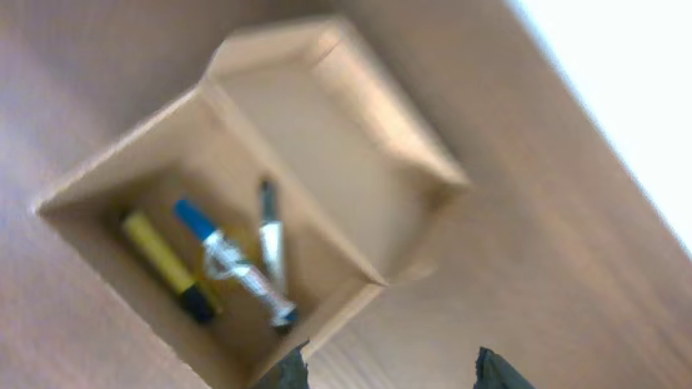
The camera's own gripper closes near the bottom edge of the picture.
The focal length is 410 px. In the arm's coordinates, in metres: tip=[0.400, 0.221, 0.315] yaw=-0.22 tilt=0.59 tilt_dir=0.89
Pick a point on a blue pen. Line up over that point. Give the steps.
Blue pen: pixel (225, 252)
Spot straight below the gripper: (302, 286)
Offset right in the image ≈ -0.071 m
Offset up in the image ≈ 0.033 m
Image right, in the arm's axes = (cos(yaw), sin(yaw)) = (cos(-0.22), sin(-0.22)) = (0.976, -0.218)
Image up, in the arm's axes = (-sin(yaw), cos(yaw)) = (0.218, 0.976)
Move = offset right × image right + offset up × image up = -0.071 × (0.976, -0.218) + 0.033 × (0.218, 0.976) = (-0.062, 0.048) m
Goal = tip + move = (0.400, 0.221) + (-0.062, 0.048) = (0.338, 0.269) m
Distance to move = √((-0.062)² + 0.048²) = 0.078 m
Lined up to begin with (within 0.02 m)? 0.078 ≥ 0.02, so no
